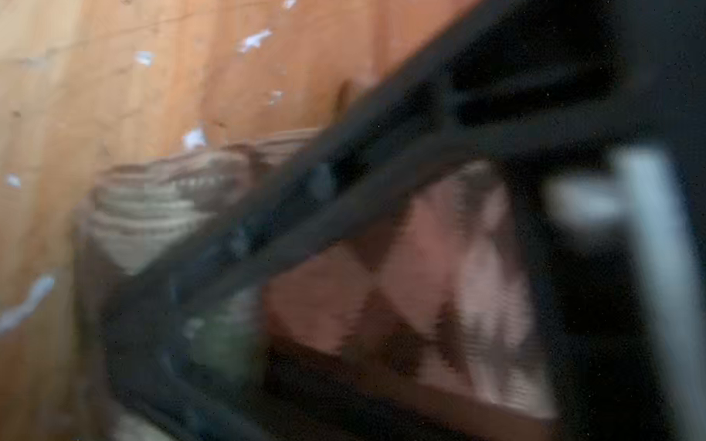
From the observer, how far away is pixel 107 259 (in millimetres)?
81

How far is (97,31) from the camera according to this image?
3.40 inches

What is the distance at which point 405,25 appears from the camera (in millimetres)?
190

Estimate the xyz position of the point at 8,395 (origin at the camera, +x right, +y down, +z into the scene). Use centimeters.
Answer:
(-5.5, 2.7, 7.7)

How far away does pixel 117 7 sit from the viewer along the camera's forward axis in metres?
0.09

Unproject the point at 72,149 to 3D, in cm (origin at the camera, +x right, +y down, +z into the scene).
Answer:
(-5.0, -1.1, 8.4)

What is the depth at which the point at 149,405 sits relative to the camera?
0.08m

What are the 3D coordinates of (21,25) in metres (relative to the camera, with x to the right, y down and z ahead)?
(-0.055, -0.030, 0.074)

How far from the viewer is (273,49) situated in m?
0.13

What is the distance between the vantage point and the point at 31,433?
0.08m

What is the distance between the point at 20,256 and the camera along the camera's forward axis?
77 millimetres

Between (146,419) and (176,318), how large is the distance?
0.061 feet

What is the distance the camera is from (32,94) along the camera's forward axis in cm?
7.6
